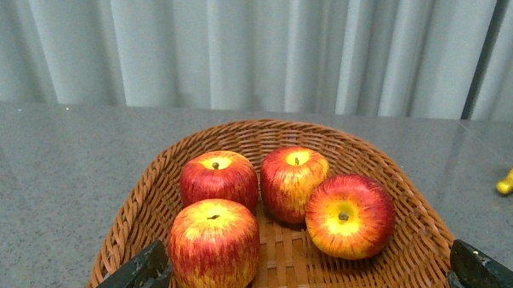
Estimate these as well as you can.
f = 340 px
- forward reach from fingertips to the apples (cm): 9
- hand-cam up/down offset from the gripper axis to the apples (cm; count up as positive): -9
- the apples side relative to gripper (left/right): left
